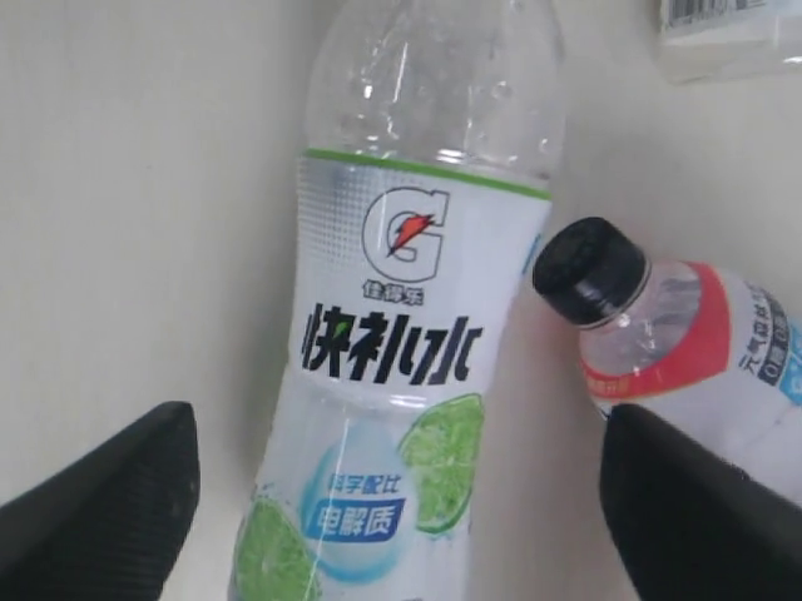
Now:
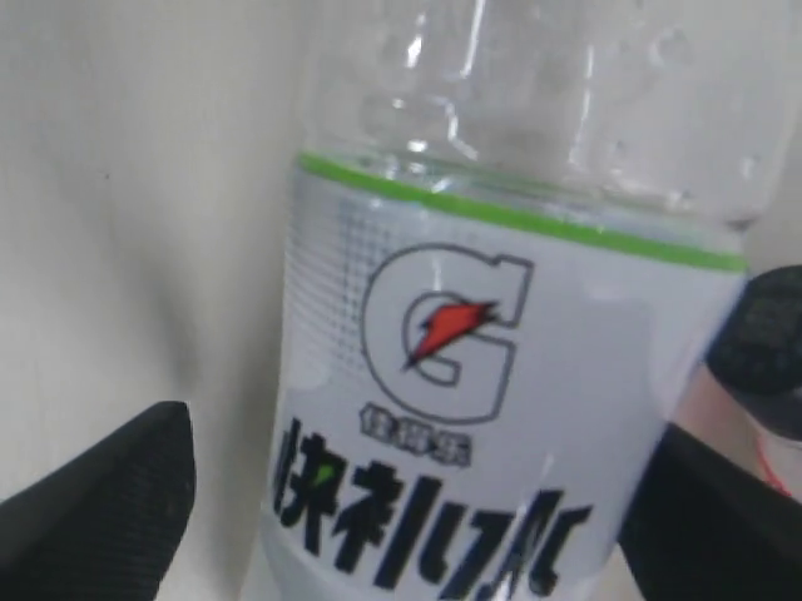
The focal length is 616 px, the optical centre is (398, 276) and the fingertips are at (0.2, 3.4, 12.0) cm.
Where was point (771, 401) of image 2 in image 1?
[564, 296]
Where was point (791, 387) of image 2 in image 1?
[572, 284]
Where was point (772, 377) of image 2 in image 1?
[563, 281]
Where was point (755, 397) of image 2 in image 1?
[556, 296]
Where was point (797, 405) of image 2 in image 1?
[576, 295]
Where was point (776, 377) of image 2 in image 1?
[564, 280]
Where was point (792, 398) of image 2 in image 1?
[573, 291]
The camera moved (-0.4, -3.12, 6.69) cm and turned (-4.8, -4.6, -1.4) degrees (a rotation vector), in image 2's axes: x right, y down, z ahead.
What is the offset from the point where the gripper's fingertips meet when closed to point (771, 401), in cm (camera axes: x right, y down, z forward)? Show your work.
Same point in image 1: (564, 296)
Lens distortion: small
With the camera's turn undone = (564, 296) rotated by (4.8, 4.6, 1.4) degrees = (619, 249)
Shift in x = 619 − 771 = -152 px
Pixels from centre = 619 − 398 = 221 px
Depth = (focal length × move right − pixels from centre × move ahead) ÷ shift = (616 × (-0.4) − 221 × 6.69) ÷ (-152) = (-246.4 − 1478.49) ÷ (-152) = -1724.89 ÷ (-152) = 11.3 cm
Right of the camera = (x − centre x) × depth ÷ focal length = (771 − 398) × 11.3 ÷ 616 = 6.8 cm
Down from the camera = (y − centre y) × depth ÷ focal length = (401 − 276) × 11.3 ÷ 616 = 2.3 cm
From the fingertips = (right, down, depth) − fingertips = (6.8, 2.3, 11.3) − (0.2, 3.4, 12.0) = (6.6, -1.1, -0.7) cm
Between the fingers? no
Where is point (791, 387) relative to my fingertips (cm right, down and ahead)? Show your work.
Same point in image 1: (572, 284)
Lens distortion: small
With the camera's turn undone = (572, 284) rotated by (4.8, 4.6, 1.4) degrees = (628, 237)
Shift in x = 628 − 791 = -163 px
Pixels from centre = 628 − 398 = 230 px
Depth = (focal length × move right − pixels from centre × move ahead) ÷ shift = (616 × (-0.4) − 230 × 6.69) ÷ (-163) = (-246.4 − 1538.7) ÷ (-163) = -1785.1 ÷ (-163) = 11.0 cm
Right of the camera = (x − centre x) × depth ÷ focal length = (791 − 398) × 11.0 ÷ 616 = 7.0 cm
Down from the camera = (y − centre y) × depth ÷ focal length = (387 − 276) × 11.0 ÷ 616 = 2.0 cm
From the fingertips = (right, down, depth) − fingertips = (7.0, 2.0, 11.0) − (0.2, 3.4, 12.0) = (6.8, -1.4, -1.0) cm
Between the fingers? no
